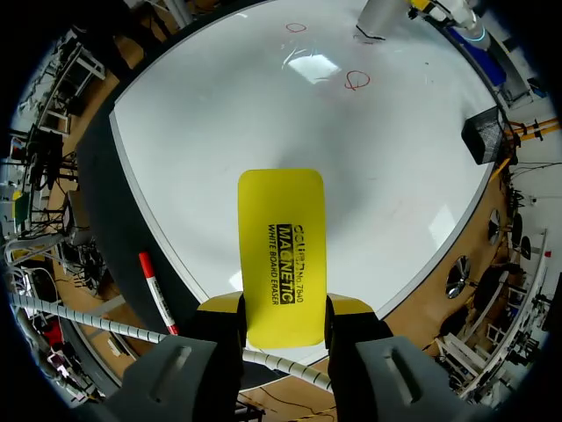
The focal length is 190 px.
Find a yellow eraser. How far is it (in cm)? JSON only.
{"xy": [282, 213], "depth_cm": 9.3}
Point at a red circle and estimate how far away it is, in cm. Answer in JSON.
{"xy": [352, 87], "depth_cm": 19.4}
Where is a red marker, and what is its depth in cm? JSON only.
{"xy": [145, 259], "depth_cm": 20.1}
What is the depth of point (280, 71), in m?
0.20
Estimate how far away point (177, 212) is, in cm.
20.2
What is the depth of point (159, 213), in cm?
20.3
